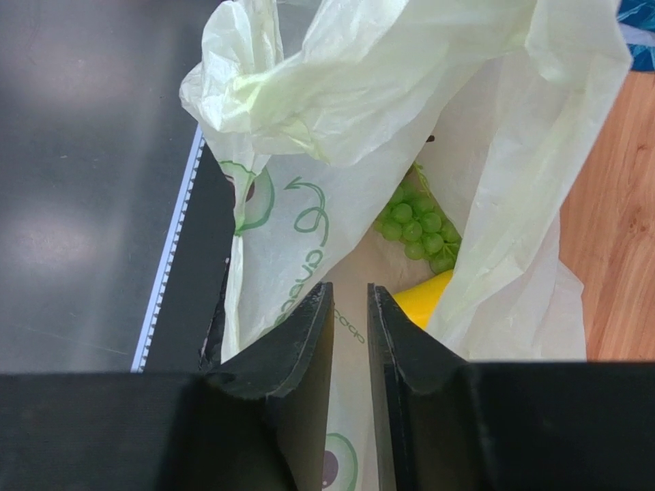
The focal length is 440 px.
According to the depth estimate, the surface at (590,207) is 41 centimeters from the camera.
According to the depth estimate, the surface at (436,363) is 8 centimeters from the camera.
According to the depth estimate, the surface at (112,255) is 46 centimeters from the camera.
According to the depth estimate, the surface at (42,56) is 46 centimeters from the camera.
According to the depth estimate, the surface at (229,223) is 45 centimeters from the camera.
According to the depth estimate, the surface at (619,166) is 41 centimeters from the camera.
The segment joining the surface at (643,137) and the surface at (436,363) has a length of 45 centimeters.
